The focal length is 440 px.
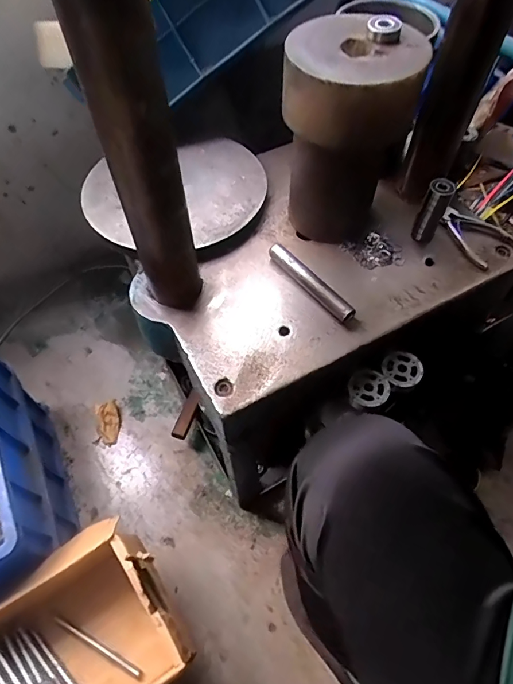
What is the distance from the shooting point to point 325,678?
69.5 centimetres

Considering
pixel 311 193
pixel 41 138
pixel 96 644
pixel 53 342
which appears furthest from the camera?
pixel 53 342

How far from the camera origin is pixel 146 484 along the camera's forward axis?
85.9 centimetres

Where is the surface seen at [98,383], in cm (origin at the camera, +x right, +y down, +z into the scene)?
(-35.4, 9.2, 97.7)

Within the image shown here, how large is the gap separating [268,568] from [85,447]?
1.433 feet

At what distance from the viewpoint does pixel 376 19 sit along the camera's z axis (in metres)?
0.45

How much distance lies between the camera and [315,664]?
708mm

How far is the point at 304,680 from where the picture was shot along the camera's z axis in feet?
2.28

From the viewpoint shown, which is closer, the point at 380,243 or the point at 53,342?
the point at 380,243

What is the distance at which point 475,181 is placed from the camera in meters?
0.80

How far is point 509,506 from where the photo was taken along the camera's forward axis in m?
0.81

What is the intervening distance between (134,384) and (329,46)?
751 millimetres

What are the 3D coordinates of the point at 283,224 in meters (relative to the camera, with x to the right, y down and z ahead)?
(0.038, -0.167, 0.619)

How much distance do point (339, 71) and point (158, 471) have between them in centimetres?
74.0

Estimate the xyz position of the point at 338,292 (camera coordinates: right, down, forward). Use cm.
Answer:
(10.1, -6.0, 53.7)

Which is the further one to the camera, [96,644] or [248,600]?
[248,600]

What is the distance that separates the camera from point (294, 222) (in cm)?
61.3

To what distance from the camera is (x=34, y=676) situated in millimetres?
587

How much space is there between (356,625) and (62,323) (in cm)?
92.7

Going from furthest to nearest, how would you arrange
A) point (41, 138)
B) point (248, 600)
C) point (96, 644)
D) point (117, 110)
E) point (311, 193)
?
1. point (41, 138)
2. point (248, 600)
3. point (96, 644)
4. point (311, 193)
5. point (117, 110)

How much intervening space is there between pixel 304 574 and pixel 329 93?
467mm

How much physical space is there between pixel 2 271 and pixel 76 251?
0.572 feet

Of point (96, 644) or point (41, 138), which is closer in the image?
point (96, 644)
